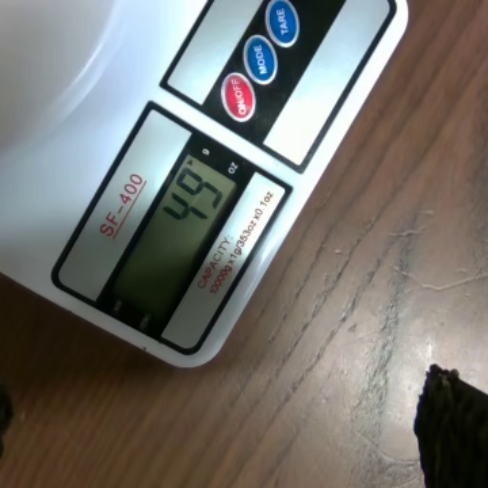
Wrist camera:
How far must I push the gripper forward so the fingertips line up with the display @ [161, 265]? That'd be 2.3 in.
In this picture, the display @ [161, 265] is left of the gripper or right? left
